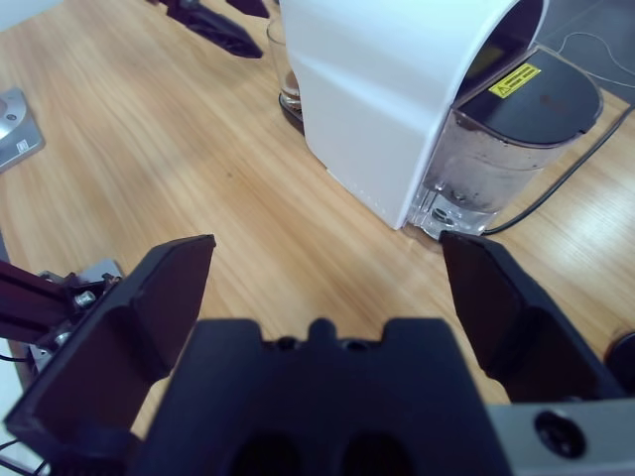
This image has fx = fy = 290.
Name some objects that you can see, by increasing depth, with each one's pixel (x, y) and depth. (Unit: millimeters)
1. black round object: [559, 104], 189 mm
2. white coffee machine: [434, 115], 204 mm

